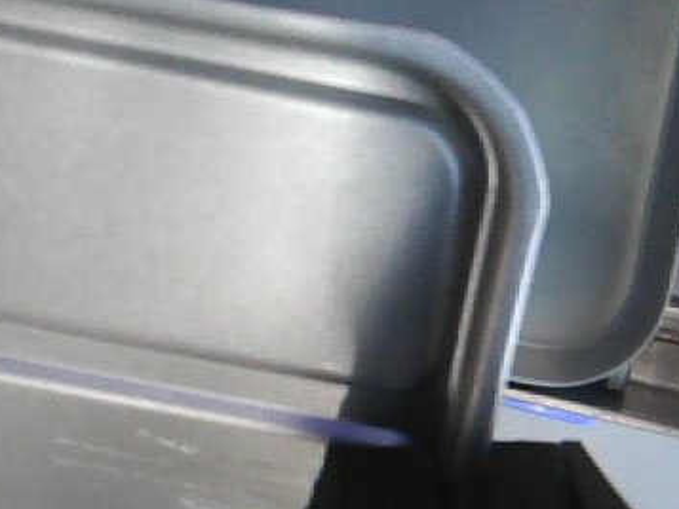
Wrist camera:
Between point column 97, row 432 and point column 484, row 63, the greater distance from the camera belongs to point column 484, row 63.
Between point column 324, row 27 and point column 609, row 139, the distance is 165 millimetres.
Point column 324, row 27 and point column 229, row 458 differ in depth, and the closer of them is point column 324, row 27.
From where the picture was taken, point column 375, row 375 is about 129 millimetres away.
Measured in 3D, the distance from point column 484, row 63 to point column 375, row 375 is 163 millimetres.
The camera's distance to point column 531, row 449 comes out to 107 millimetres.
The camera sees point column 609, row 139 at a depth of 264 millimetres.
distance from point column 531, row 449 to point column 229, row 458 is roughly 57 millimetres
